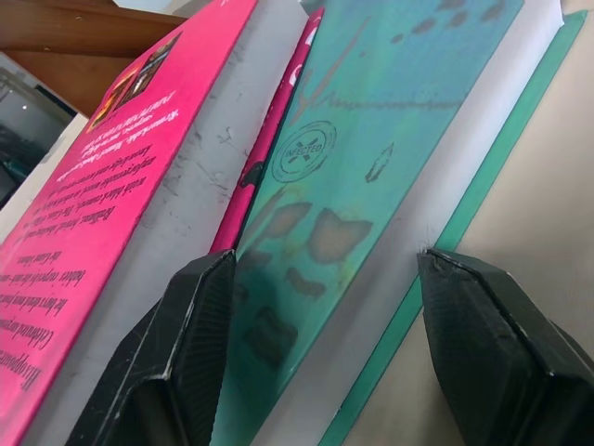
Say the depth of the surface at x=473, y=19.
9.6 cm
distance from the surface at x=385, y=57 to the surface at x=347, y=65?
1.8 cm
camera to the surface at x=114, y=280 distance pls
9.6 cm
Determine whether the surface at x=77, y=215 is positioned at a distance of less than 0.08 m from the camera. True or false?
False
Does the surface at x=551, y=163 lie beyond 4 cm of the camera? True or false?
True
